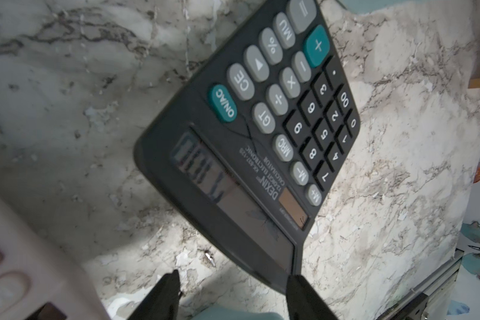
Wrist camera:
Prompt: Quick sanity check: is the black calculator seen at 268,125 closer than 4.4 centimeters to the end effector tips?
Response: nope

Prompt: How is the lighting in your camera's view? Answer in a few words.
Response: Rather dim.

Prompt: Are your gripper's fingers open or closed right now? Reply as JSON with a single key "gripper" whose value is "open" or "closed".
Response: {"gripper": "open"}

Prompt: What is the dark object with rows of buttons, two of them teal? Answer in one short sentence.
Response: It is a calculator.

